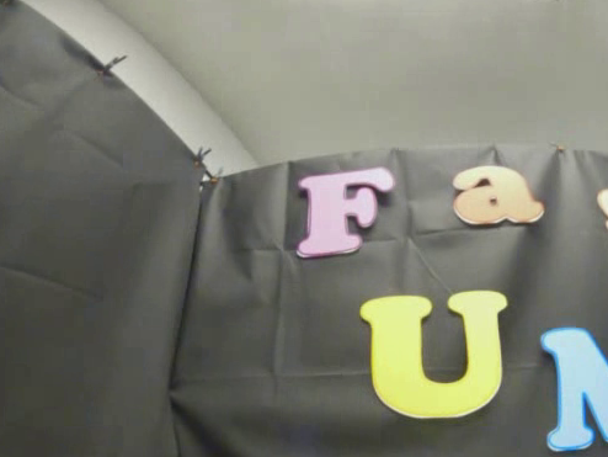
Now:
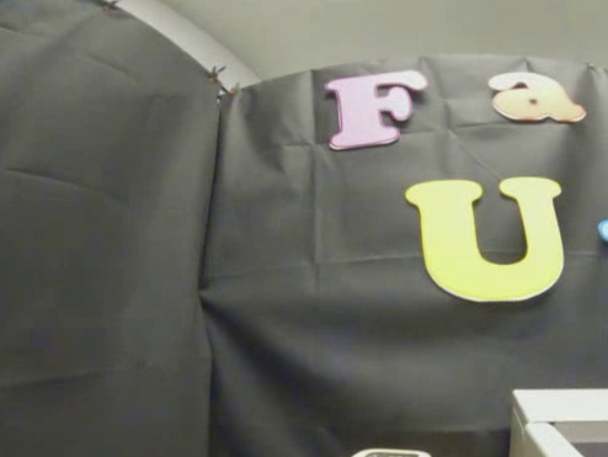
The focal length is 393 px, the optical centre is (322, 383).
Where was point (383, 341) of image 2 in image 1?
[330, 450]
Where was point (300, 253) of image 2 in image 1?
[261, 363]
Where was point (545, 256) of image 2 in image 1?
[484, 374]
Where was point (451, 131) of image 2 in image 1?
[410, 239]
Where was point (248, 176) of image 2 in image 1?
[219, 280]
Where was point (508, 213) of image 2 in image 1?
[454, 330]
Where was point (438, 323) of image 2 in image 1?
[382, 435]
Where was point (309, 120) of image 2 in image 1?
[280, 221]
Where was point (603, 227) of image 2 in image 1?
[546, 338]
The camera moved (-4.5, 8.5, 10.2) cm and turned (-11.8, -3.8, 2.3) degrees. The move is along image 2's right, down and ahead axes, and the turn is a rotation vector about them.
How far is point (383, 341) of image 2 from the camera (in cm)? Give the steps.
Same point in image 1: (330, 450)
Lens distortion: too large to triangulate
Estimated depth ≈ 81.0 cm
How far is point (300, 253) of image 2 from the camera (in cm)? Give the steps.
Same point in image 1: (261, 363)
Lens distortion: too large to triangulate
Estimated depth ≈ 85.6 cm
